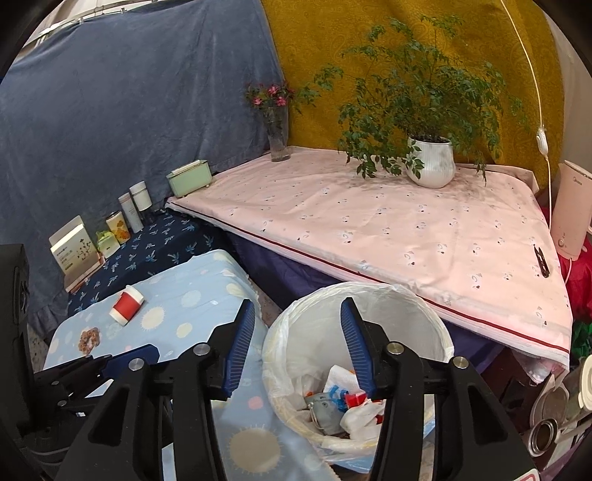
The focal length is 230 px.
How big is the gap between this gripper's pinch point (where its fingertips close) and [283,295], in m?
0.769

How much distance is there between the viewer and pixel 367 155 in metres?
0.539

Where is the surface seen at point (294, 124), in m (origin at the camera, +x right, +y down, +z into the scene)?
(-0.017, -0.661, 1.090)

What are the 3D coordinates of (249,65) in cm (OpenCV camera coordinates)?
(-24.8, -94.6, 88.6)

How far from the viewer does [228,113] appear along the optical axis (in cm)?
99.0

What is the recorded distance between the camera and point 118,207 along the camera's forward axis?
80.9cm

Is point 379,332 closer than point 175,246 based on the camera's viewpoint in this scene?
Yes

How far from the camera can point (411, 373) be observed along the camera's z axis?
0.205 ft

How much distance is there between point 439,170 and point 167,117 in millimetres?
1102

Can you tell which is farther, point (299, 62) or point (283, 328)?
point (299, 62)

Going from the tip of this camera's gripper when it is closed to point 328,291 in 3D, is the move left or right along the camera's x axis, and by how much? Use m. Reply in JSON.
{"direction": "right", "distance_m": 0.047}

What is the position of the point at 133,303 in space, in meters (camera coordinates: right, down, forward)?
(-0.354, 0.118, 0.391)

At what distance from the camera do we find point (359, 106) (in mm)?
493

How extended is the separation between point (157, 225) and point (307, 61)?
992 millimetres

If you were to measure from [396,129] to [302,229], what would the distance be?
17.58 inches

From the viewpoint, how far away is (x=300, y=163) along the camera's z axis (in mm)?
963

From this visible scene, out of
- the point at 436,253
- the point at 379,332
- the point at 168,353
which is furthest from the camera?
the point at 436,253

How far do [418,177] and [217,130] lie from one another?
37.73 inches

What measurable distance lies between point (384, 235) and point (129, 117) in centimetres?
109.2

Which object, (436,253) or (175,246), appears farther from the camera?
(175,246)

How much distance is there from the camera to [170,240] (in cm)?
73.9

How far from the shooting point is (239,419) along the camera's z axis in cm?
21.7

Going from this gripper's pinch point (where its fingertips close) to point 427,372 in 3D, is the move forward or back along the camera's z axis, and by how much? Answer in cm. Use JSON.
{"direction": "back", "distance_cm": 6.4}

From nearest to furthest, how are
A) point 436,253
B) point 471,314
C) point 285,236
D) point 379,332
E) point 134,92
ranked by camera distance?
point 379,332
point 471,314
point 436,253
point 285,236
point 134,92

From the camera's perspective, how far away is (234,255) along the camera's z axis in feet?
3.157

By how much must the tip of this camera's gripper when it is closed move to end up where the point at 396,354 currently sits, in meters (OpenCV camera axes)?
(0.035, 0.002, -0.057)

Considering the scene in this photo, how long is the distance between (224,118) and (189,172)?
0.379 meters
